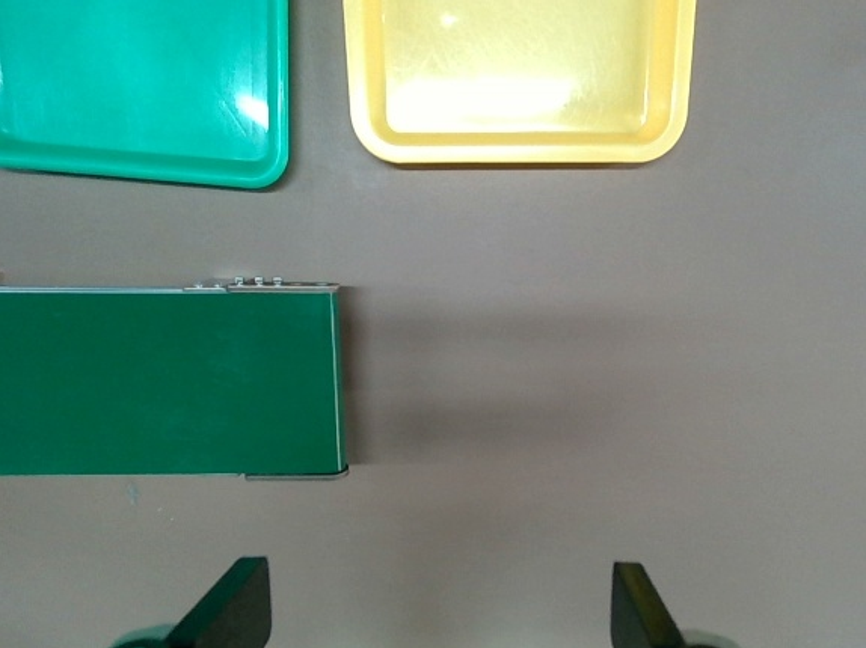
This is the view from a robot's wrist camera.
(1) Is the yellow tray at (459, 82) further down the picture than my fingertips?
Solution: no
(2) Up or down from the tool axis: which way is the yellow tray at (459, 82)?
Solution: up
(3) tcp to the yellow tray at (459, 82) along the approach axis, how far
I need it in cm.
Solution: 33.6
